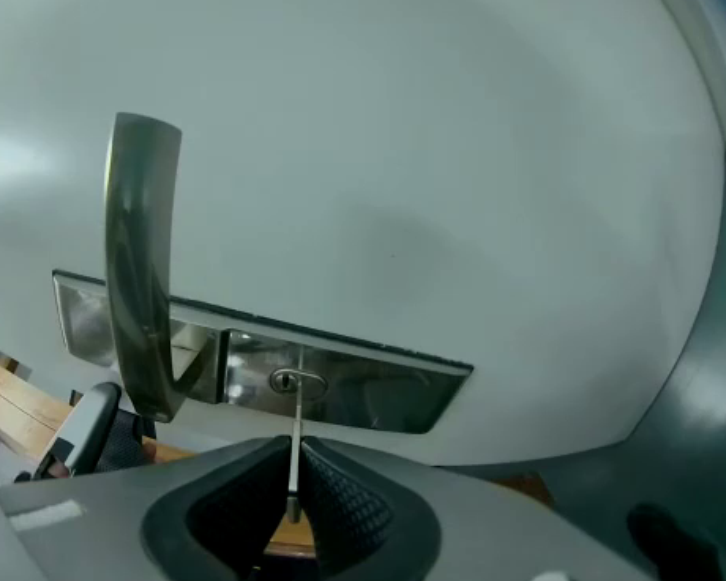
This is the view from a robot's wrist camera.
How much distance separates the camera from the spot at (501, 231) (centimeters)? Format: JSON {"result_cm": 14.5}
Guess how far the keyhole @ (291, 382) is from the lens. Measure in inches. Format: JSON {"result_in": 5.6}
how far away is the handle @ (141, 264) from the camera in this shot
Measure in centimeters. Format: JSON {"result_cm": 5.5}
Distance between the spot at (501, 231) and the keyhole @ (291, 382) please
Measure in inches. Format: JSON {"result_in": 6.5}
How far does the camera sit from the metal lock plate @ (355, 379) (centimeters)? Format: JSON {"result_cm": 15.1}
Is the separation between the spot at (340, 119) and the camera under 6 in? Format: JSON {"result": true}
